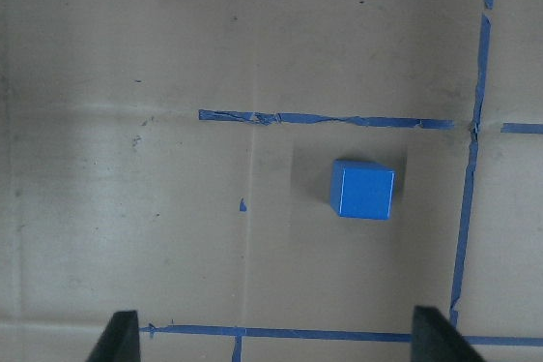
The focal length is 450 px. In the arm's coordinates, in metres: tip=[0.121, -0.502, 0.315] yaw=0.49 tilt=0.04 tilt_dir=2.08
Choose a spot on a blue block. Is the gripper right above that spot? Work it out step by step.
Blue block: pixel (360, 188)
Going straight down, the gripper lands at: (252, 190)
Gap right in the picture ≈ 0.102 m
Gap up in the picture ≈ 0.007 m
Picture right, in the arm's axes = (cos(yaw), sin(yaw)) = (cos(0.49), sin(0.49)) = (0.882, 0.471)
Picture up, in the arm's axes = (-sin(yaw), cos(yaw)) = (-0.471, 0.882)
Move = gap right × picture right + gap up × picture up = 0.102 × (0.882, 0.471) + 0.007 × (-0.471, 0.882) = (0.087, 0.054) m
Goal = tip + move = (0.121, -0.502) + (0.087, 0.054) = (0.208, -0.448) m
Length of the move = √(0.087² + 0.054²) = 0.102 m
Lined up (within 0.02 m)? 0.102 ≥ 0.02, so no
